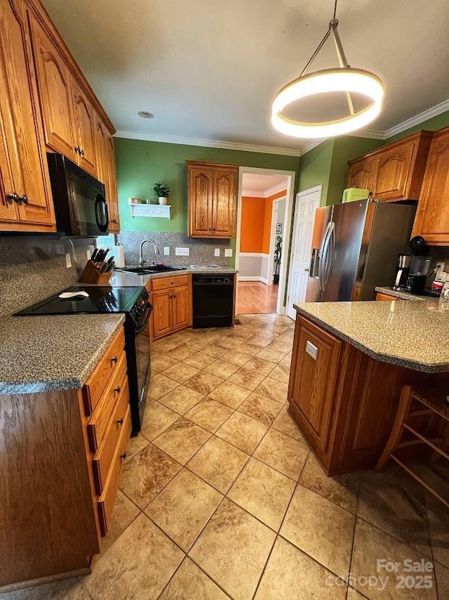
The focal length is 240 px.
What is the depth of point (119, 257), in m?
3.137
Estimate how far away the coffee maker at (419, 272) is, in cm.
226.4
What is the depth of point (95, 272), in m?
2.197
